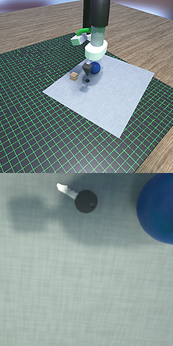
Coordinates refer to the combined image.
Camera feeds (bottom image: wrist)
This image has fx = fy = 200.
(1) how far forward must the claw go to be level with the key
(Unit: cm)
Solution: Around 9.2 centimetres
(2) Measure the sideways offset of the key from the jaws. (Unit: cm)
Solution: 0.4 centimetres right
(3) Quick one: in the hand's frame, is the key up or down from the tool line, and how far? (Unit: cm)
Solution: 3.2 centimetres up
